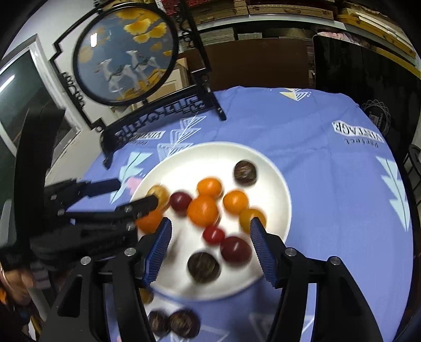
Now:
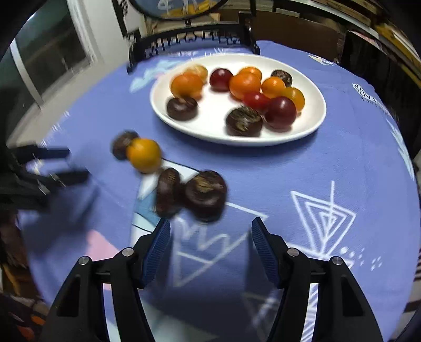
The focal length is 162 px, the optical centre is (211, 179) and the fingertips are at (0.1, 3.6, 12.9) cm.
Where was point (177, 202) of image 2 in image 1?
[166, 330]
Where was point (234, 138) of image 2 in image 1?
[197, 293]
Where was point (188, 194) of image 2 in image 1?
[171, 326]
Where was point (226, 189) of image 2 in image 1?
[199, 321]
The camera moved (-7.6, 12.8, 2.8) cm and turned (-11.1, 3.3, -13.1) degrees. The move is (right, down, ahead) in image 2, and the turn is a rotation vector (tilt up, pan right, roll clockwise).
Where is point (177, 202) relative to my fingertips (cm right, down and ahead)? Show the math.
Same point in image 1: (166, 330)
Lens distortion: too large to triangulate
Depth by eye ≈ 13.3 cm
Right of the camera ≈ -2.9 cm
Down from the camera ≈ 2.0 cm
From the fingertips = (right, down, depth) - fingertips = (-2.9, 2.0, 13.3) - (0.1, 3.6, 12.9) = (-3.0, -1.6, 0.4) cm
Between the fingers? maybe
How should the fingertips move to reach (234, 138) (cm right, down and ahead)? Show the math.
Same point in image 1: (197, 293)
Lens distortion: too large to triangulate
Depth by eye ≈ 13.8 cm
Right of the camera = (x - centre x) × depth / focal length = (234 - 211) × 13.8 / 162 = 2.0 cm
Down from the camera = (y - centre y) × depth / focal length = (138 - 179) × 13.8 / 162 = -3.5 cm
From the fingertips = (right, down, depth) - fingertips = (2.0, -3.5, 13.8) - (0.1, 3.6, 12.9) = (1.9, -7.1, 0.9) cm
Between the fingers? no
